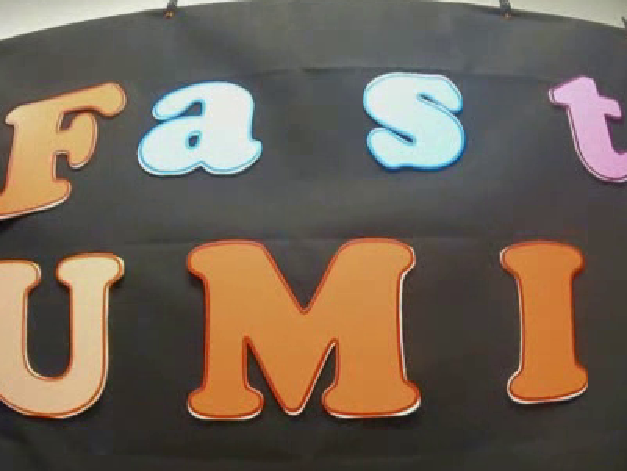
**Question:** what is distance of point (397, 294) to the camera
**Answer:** Close to 30.5 inches.

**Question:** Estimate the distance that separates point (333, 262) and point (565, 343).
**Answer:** Approximately 16.2 inches.

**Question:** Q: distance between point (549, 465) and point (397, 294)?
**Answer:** Just about 15.9 inches.

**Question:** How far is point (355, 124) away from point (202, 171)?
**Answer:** Roughly 11.8 inches.

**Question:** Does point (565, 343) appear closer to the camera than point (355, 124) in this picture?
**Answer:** Yes

